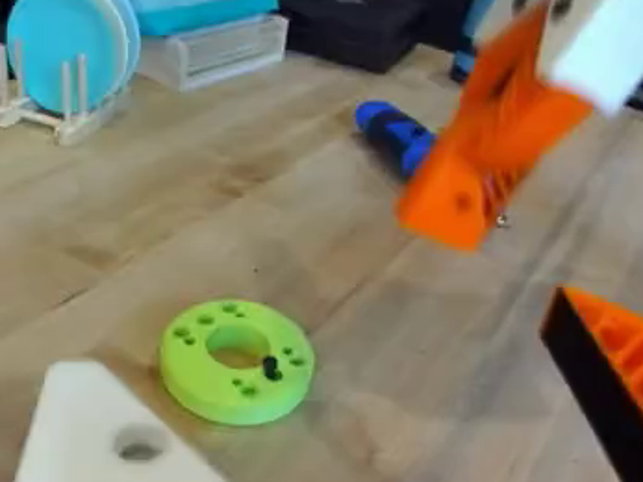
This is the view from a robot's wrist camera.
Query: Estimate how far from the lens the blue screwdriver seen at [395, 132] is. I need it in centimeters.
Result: Approximately 64.5 centimetres.
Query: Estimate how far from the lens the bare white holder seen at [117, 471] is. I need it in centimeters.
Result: Approximately 9.9 centimetres.
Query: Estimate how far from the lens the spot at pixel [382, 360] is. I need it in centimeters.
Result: Approximately 42.6 centimetres.
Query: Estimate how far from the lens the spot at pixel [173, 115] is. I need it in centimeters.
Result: Approximately 67.3 centimetres.
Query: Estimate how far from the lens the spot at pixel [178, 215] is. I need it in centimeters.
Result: Approximately 52.1 centimetres.
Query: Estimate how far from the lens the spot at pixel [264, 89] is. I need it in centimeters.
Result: Approximately 76.8 centimetres.
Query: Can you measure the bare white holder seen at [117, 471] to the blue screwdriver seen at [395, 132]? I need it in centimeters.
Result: Approximately 57.2 centimetres.
